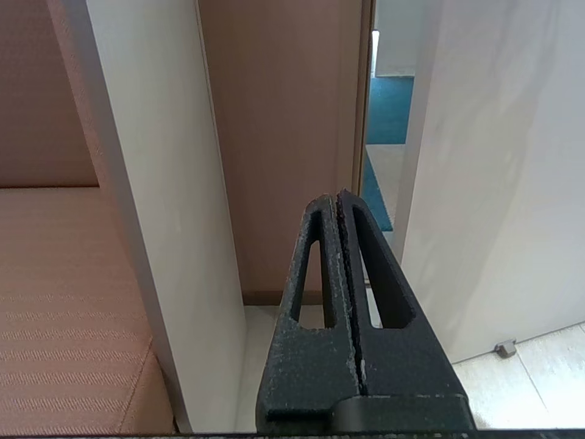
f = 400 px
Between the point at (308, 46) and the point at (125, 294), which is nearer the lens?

the point at (125, 294)

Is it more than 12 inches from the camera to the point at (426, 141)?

yep

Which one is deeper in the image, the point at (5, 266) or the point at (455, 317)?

the point at (455, 317)

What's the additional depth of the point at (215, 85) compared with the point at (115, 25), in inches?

about 15.0 inches

